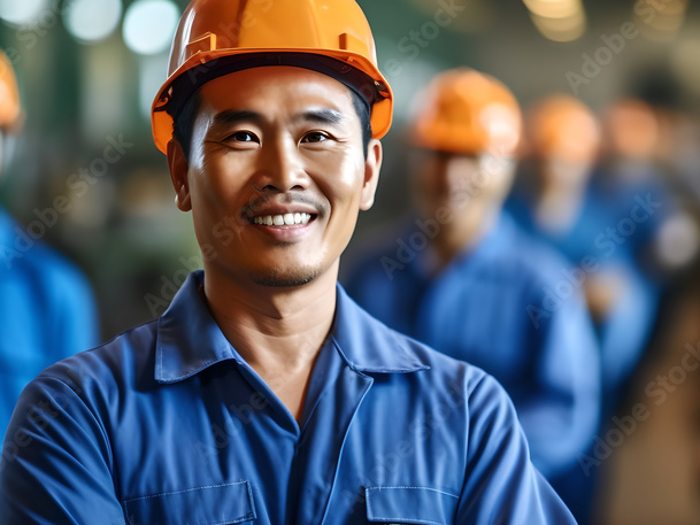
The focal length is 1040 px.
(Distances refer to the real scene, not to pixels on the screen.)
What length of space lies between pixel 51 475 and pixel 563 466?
1.65 metres

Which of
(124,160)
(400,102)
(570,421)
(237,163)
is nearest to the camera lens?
(237,163)

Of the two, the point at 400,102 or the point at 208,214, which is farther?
the point at 400,102

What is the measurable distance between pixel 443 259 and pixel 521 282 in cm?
30

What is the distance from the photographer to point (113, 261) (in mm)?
7008

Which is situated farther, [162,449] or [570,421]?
[570,421]

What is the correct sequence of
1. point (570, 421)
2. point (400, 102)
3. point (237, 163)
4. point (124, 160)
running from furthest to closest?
point (400, 102)
point (124, 160)
point (570, 421)
point (237, 163)

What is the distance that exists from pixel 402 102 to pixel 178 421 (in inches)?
365

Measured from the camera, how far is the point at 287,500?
1.41 m

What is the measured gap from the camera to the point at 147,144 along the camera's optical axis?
7.49 meters

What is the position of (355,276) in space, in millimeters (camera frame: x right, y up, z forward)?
(18, -43, 3285)

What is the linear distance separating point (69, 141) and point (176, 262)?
1118 mm

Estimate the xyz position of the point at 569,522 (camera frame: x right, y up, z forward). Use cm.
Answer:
(30, -36, 146)

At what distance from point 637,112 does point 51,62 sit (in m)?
4.69

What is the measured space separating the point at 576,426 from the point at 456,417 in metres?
1.34

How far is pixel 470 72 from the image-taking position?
3644 millimetres

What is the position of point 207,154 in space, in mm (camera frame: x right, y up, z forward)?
(-191, 145, 1382)

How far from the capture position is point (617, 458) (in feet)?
24.1

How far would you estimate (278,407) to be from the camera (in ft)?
4.71

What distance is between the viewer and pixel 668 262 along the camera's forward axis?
6.87 metres

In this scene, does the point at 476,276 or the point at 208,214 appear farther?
the point at 476,276

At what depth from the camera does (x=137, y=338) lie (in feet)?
4.92

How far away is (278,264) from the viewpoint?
1389 millimetres
